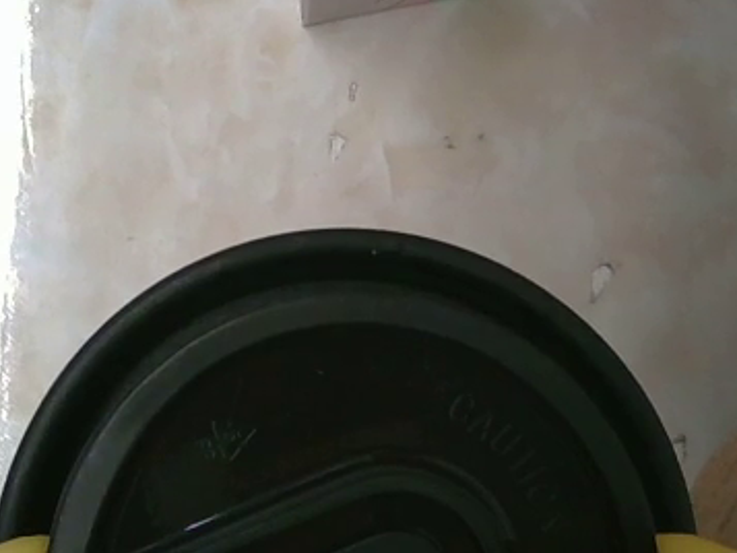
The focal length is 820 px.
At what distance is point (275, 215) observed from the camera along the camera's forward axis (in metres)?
0.215

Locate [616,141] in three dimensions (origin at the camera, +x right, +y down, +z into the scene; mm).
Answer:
(69, -38, 229)

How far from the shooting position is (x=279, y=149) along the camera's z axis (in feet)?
0.712

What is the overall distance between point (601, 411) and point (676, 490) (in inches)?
0.52

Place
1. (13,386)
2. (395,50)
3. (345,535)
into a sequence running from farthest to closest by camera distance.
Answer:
(395,50) → (13,386) → (345,535)

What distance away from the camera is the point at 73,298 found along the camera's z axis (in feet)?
0.677

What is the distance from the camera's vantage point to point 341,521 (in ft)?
0.314

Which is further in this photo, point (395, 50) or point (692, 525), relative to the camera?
point (395, 50)

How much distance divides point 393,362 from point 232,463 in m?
0.023

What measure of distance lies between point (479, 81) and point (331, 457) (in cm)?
15.4

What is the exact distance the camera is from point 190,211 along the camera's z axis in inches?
8.36

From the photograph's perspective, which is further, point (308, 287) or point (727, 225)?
point (727, 225)

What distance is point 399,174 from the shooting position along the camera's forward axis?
0.221 m

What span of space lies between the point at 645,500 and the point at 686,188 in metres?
0.151

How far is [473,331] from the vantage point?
100mm

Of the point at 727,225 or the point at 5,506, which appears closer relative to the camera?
the point at 5,506

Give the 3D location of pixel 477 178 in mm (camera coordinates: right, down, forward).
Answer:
(30, -27, 223)

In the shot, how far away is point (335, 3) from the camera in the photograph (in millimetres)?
211

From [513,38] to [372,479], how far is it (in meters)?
0.166

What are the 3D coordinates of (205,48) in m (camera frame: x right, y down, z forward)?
(-0.044, -0.061, 0.217)

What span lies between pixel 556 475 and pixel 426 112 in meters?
0.142

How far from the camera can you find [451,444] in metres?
0.100

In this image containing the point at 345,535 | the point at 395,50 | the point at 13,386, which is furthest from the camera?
the point at 395,50
